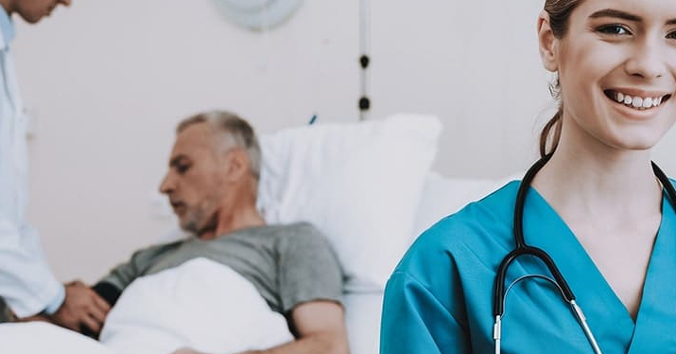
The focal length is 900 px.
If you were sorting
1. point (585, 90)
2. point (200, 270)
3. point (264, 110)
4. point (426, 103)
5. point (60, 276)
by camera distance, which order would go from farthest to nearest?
point (60, 276) → point (264, 110) → point (426, 103) → point (200, 270) → point (585, 90)

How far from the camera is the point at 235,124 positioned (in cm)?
210

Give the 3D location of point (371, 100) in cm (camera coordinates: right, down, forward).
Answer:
(8, -19, 227)

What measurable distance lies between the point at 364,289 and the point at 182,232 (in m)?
0.55

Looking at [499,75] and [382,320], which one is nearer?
[382,320]

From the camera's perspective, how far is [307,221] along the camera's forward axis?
2005 mm

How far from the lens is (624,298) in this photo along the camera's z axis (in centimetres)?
86

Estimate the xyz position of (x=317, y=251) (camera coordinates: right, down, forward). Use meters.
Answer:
(-0.04, 0.15, 1.85)

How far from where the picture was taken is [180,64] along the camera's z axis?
2773mm

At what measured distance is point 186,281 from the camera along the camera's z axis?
175 centimetres

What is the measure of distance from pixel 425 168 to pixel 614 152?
1.09m

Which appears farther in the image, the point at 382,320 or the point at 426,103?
the point at 426,103

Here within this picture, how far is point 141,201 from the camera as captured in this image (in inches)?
115

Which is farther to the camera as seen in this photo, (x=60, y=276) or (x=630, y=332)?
(x=60, y=276)

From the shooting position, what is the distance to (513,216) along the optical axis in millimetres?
900

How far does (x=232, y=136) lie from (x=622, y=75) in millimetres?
1376

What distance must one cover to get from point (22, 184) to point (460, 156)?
38.9 inches

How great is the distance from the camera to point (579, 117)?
845 millimetres

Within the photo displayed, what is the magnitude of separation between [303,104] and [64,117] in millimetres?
1008

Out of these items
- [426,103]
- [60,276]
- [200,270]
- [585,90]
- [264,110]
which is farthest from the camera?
[60,276]

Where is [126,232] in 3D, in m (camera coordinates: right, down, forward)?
(-0.69, 0.18, 2.96)

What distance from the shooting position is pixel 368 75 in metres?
2.27

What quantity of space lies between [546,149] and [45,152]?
239 cm
